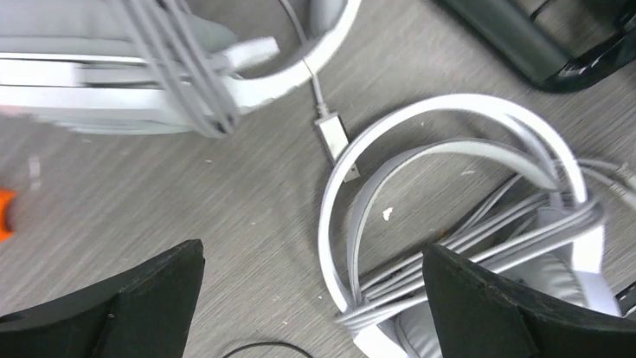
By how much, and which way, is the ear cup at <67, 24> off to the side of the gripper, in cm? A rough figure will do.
Left by 9 cm
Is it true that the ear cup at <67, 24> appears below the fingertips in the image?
No
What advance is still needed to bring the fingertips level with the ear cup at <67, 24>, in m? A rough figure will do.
Approximately 0.05 m
